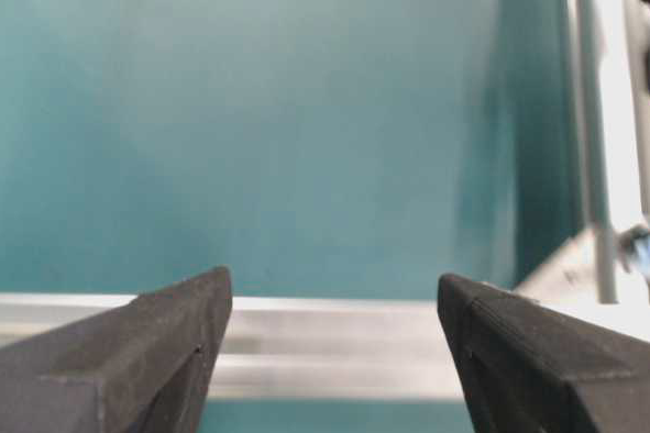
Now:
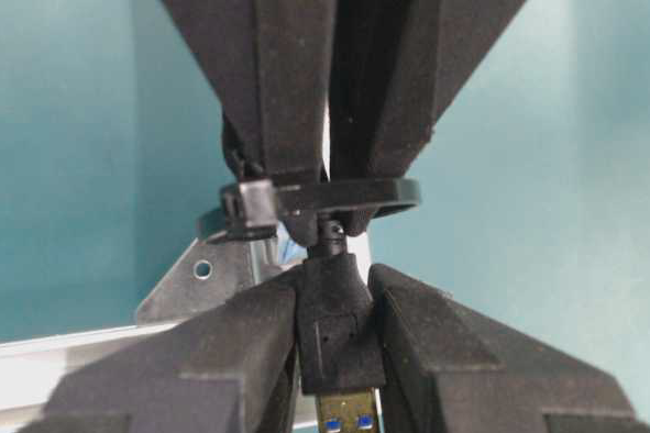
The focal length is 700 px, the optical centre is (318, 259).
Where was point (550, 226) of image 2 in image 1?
out of view
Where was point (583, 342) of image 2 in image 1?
out of view
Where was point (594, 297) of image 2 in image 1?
out of view
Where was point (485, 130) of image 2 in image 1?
out of view
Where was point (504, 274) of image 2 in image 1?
out of view
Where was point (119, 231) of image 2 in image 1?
[478, 253]
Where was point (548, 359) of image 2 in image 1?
on the gripper
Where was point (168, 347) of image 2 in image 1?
on the gripper
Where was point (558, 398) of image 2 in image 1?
on the gripper
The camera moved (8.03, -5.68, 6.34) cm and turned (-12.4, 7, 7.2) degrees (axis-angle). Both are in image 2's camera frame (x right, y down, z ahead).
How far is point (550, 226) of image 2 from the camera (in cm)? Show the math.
Match in image 1: out of view, so can't triangulate
Estimated depth ≈ 21.9 cm
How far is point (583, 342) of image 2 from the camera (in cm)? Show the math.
Match in image 1: out of view, so can't triangulate
Estimated depth ≈ 21.9 cm
